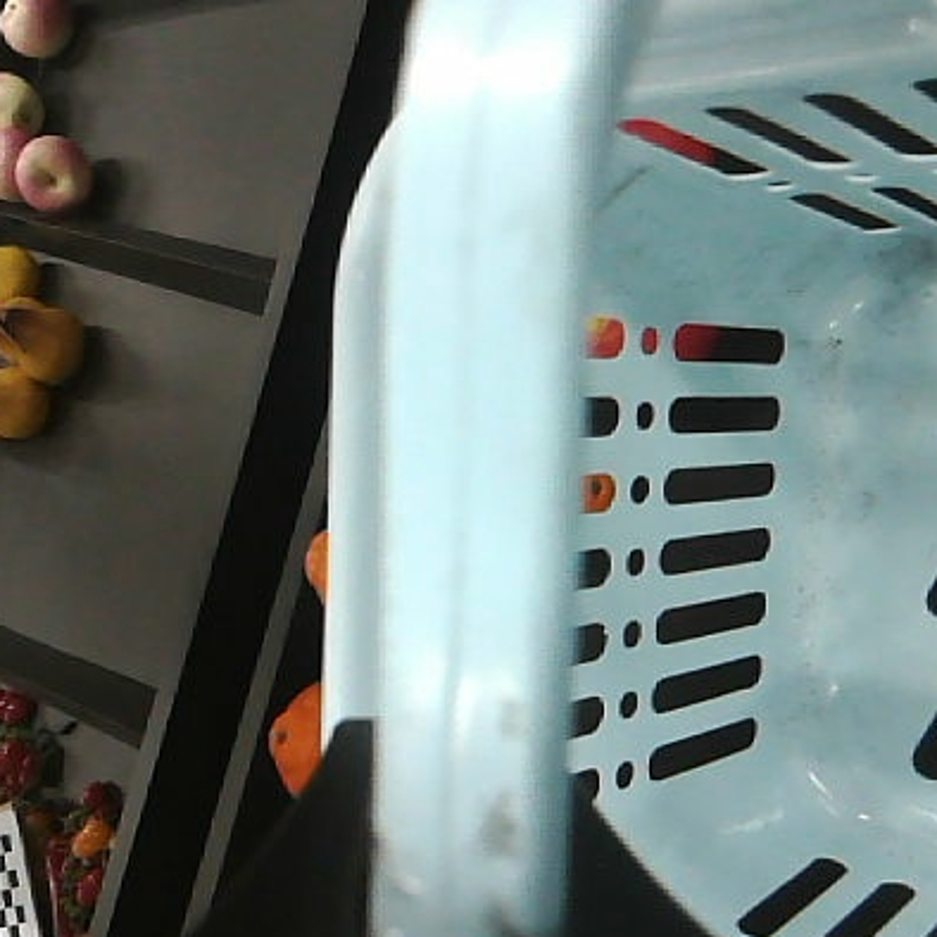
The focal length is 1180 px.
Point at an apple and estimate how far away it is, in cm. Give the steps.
Location: (53, 177)
Edge pixels: (35, 138), (70, 208)
Apparent size = sqrt((70 - 35)^2 + (208 - 138)^2) = 78 px
Actual size ≈ 7.7 cm
Distance = focal length * actual size / apparent size = 1180 * 7.7 / 78 = 116.5 cm
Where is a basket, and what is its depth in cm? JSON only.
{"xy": [878, 648], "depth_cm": 29.7}
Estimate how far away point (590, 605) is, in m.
0.264
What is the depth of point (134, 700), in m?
1.027
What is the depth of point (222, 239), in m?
1.072
